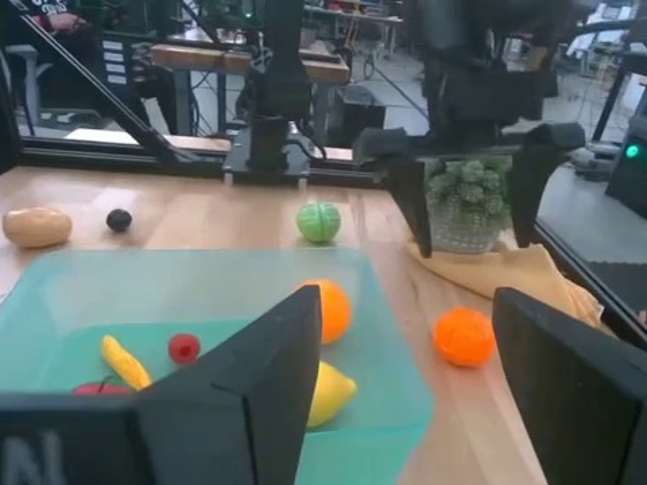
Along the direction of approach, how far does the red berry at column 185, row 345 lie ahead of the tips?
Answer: About 7.2 in along the axis.
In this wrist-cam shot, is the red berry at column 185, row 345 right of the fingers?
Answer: No.
